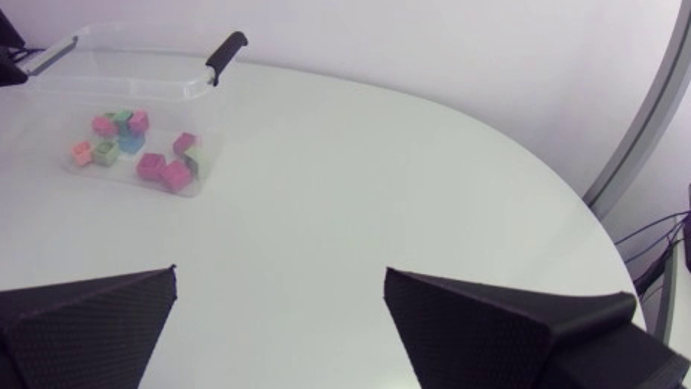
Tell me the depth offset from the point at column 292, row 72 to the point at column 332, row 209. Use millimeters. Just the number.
-253
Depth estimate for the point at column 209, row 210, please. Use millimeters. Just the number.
398
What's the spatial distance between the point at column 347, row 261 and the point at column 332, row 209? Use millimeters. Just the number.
80
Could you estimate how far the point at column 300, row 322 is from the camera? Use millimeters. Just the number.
326
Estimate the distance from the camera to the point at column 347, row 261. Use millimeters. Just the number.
392
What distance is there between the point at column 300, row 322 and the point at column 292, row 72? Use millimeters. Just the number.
546
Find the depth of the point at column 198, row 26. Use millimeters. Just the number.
388
